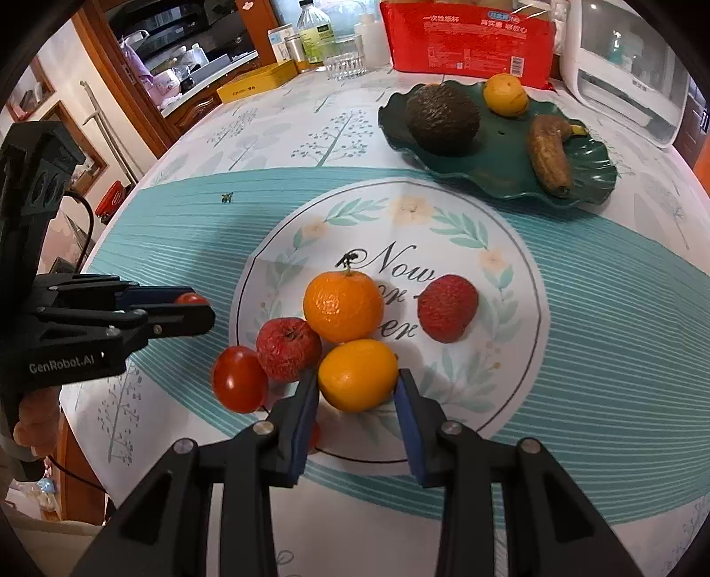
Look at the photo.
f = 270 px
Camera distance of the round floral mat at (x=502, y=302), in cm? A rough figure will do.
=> 14 cm.
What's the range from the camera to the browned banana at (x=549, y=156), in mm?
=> 142 mm.
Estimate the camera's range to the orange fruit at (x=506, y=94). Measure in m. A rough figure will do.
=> 0.19 m.
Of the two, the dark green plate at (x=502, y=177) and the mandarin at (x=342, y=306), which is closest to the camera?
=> The mandarin.
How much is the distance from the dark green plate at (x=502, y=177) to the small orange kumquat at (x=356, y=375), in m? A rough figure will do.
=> 0.19 m.
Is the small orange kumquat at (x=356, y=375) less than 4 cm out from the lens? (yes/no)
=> No.
